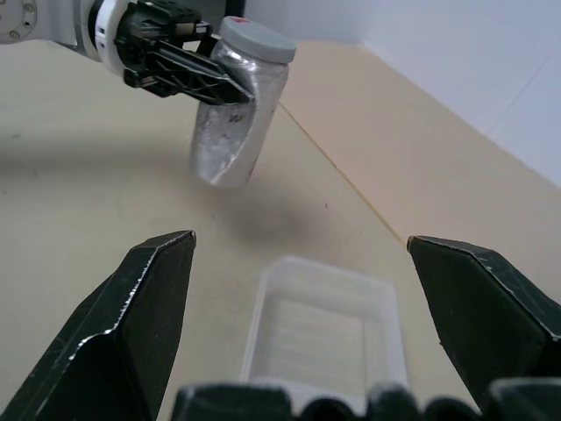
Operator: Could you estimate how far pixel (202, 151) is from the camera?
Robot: 28.0 cm
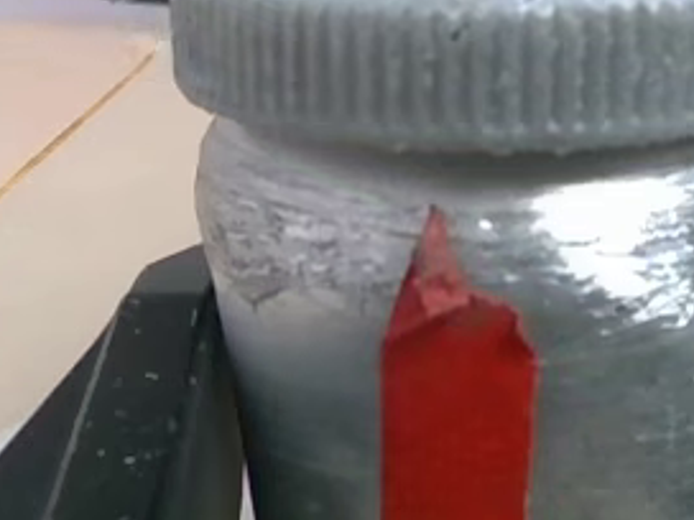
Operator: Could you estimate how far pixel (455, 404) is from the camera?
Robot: 6.2 cm
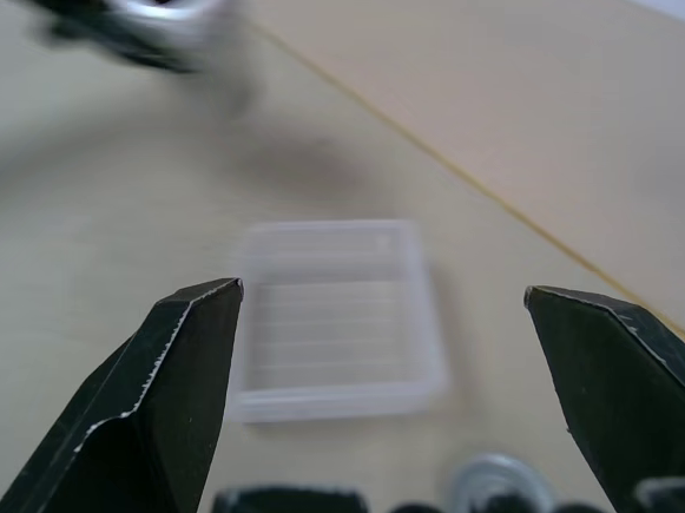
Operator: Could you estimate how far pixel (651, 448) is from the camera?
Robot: 6.7 cm
